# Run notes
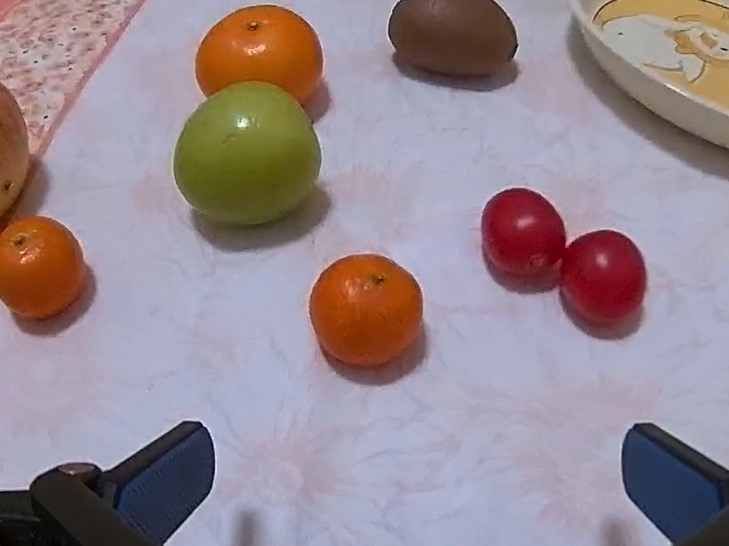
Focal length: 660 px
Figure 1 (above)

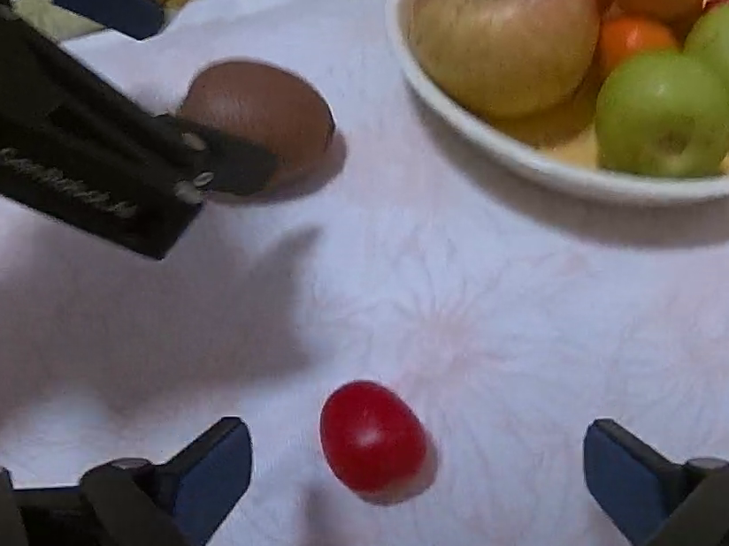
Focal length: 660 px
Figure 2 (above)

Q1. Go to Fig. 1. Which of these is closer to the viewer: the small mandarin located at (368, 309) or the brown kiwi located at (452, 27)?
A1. small mandarin

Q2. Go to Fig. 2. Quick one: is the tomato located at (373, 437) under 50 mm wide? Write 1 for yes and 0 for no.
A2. 1

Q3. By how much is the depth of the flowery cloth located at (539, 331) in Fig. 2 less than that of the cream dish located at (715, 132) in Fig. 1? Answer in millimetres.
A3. 55

